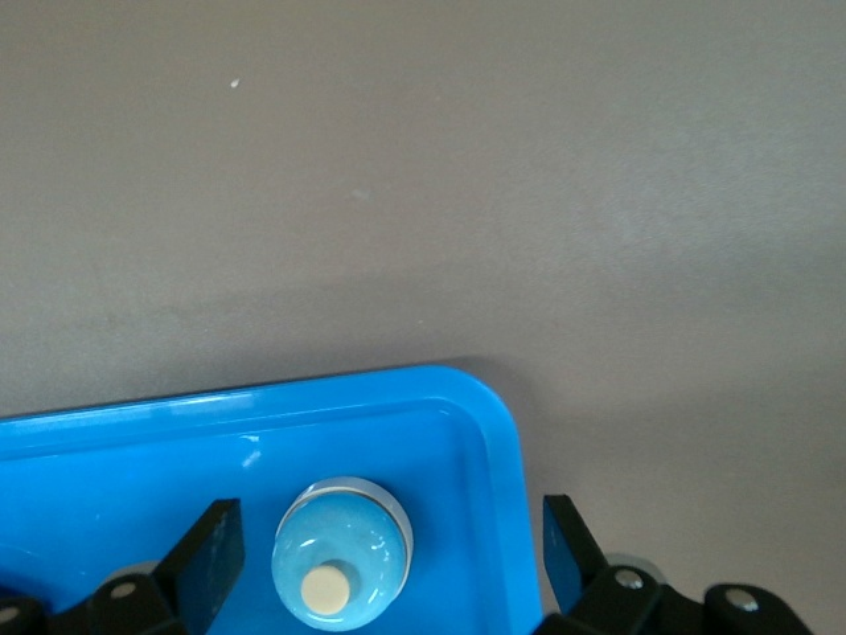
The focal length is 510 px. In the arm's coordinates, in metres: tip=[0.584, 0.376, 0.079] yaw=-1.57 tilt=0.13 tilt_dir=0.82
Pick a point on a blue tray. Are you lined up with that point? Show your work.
Blue tray: pixel (107, 483)
Spot straight below the gripper: (417, 442)
Gap right in the image ~ -0.154 m
Gap up in the image ~ -0.021 m
Image right, in the arm's axes = (cos(yaw), sin(yaw)) = (cos(-1.57), sin(-1.57)) = (0.001, -1.000)
Image up, in the arm's axes = (-sin(yaw), cos(yaw)) = (1.000, 0.001)
Move = gap right * image right + gap up * image up = -0.154 * (0.001, -1.000) + (-0.021) * (1.000, 0.001) = (-0.021, 0.154) m
Goal = tip + move = (0.584, 0.376) + (-0.021, 0.154) = (0.563, 0.530) m
Length of the move = sqrt((-0.021)**2 + 0.154**2) = 0.155 m
Lined up (within 0.02 m)? 0.155 >= 0.02, so no
